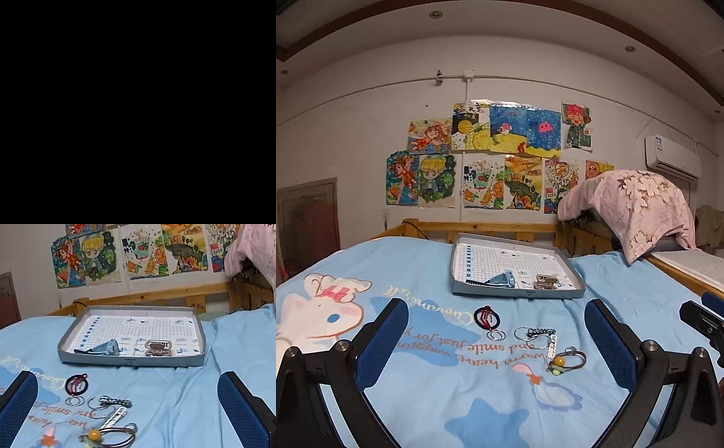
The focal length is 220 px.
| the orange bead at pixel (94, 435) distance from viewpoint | 27.5 cm |
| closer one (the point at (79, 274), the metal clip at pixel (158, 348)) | The metal clip at pixel (158, 348) |
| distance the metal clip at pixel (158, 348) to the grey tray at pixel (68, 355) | 21.0 cm |
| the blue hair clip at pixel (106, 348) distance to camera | 48.8 cm |
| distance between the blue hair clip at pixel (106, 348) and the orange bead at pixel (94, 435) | 24.2 cm |
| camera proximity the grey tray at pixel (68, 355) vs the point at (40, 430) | The point at (40, 430) |
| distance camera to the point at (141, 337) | 58.2 cm |
